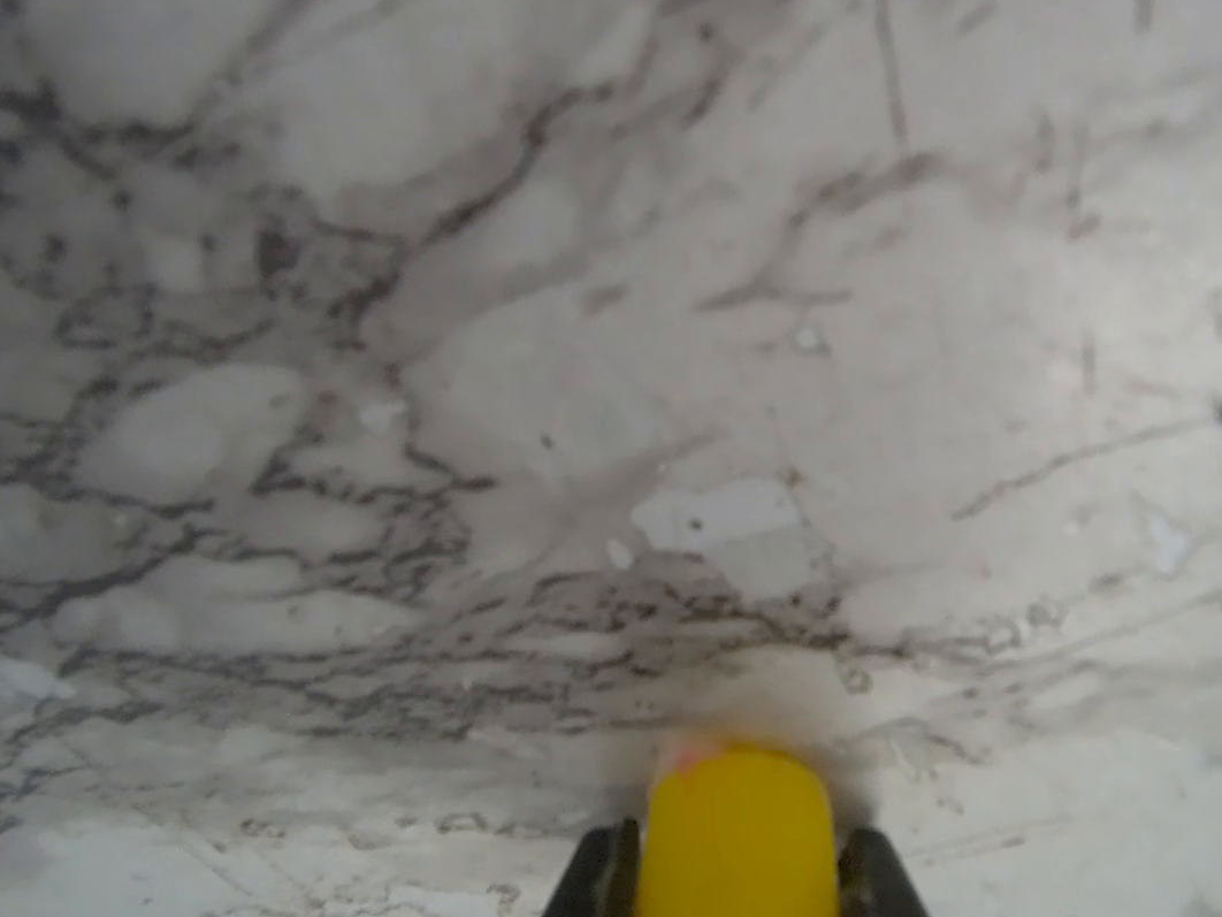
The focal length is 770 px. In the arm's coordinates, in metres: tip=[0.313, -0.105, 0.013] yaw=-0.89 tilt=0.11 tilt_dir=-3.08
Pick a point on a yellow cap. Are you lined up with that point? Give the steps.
Yellow cap: at (733, 914)
Spot straight below the gripper: (721, 833)
Error right in the image ≈ 0.002 m
Error up in the image ≈ 0.017 m, after correcting for the viewing angle (in raw pixels, the point is below the landing spot)
Image right, in the arm's axes = (cos(yaw), sin(yaw)) = (cos(-0.89), sin(-0.89)) = (0.629, -0.777)
Image up, in the arm's axes = (-sin(yaw), cos(yaw)) = (0.777, 0.629)
Move = error right × image right + error up × image up = 0.002 × (0.629, -0.777) + 0.017 × (0.777, 0.629) = (0.014, 0.009) m
Goal = tip + move = (0.313, -0.105) + (0.014, 0.009) = (0.327, -0.096) m
Distance to move = √(0.014² + 0.009²) = 0.017 m
Lined up (within 0.02 m)? 0.017 < 0.02, so yes
